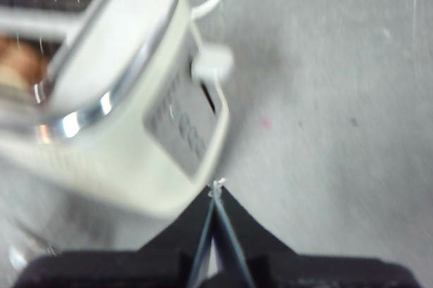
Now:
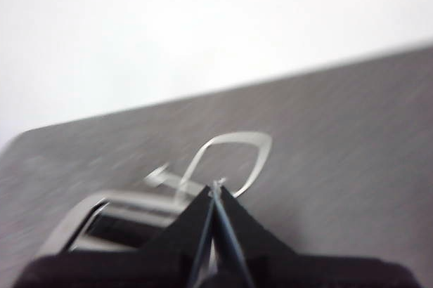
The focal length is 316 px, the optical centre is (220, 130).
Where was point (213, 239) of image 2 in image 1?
on the gripper
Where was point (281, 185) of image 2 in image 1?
[254, 2]
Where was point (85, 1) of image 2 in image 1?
out of view
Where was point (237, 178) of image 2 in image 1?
out of view
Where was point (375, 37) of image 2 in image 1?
out of view
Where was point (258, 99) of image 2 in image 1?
out of view
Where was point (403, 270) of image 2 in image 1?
on the gripper
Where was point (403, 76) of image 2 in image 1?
out of view
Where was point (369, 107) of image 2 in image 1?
out of view
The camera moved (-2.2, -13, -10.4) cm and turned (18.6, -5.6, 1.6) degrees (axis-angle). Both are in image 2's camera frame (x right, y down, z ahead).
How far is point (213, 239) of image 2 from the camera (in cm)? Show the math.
Same point in image 1: it moves with the camera, so can't triangulate
Depth by eye ~ 12.1 cm
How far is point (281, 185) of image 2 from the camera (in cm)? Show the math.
Same point in image 1: (254, 2)
Lens distortion: small
Corrected for the turn = (254, 2) rotated by (-18.6, 5.6, -1.6) degrees = (280, 109)
Disparity in y = 109 - 185 = -76 px
Pixels from centre = 109 - 130 = -21 px
Depth = (focal length * move down - pixels from centre * move ahead) / disparity = (316 * (-13) - (-21) * (-10.4)) / (-76) = (-4108 - 218.4) / (-76) = -4326.4 / (-76) = 56.9 cm
